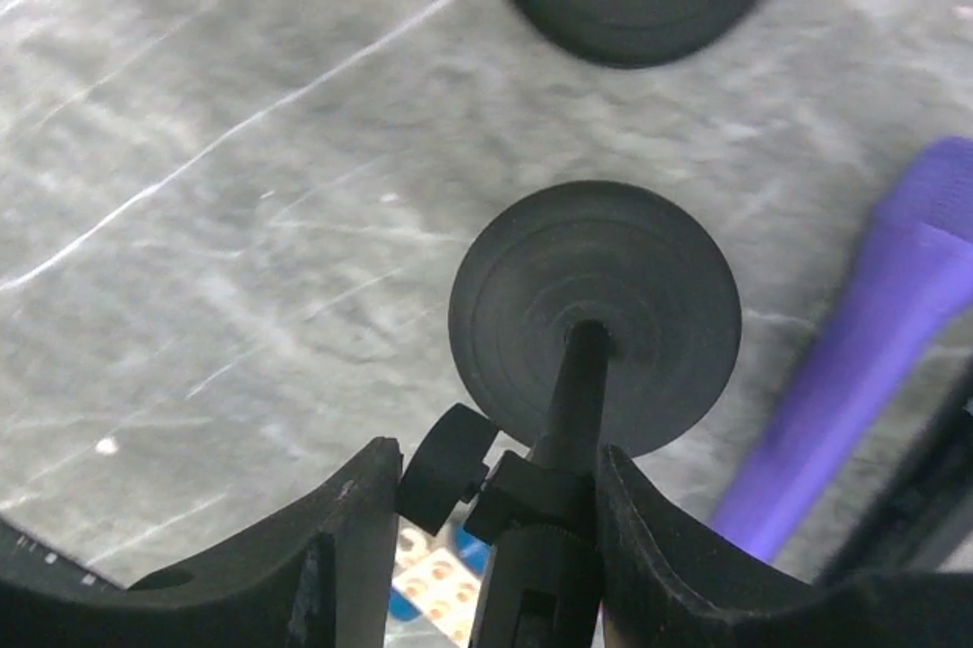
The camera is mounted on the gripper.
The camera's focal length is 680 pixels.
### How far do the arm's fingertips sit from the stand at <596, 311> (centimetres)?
12.5

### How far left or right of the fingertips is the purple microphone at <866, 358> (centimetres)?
13.3 to the right

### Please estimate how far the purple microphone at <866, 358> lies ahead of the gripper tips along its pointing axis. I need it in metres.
0.084

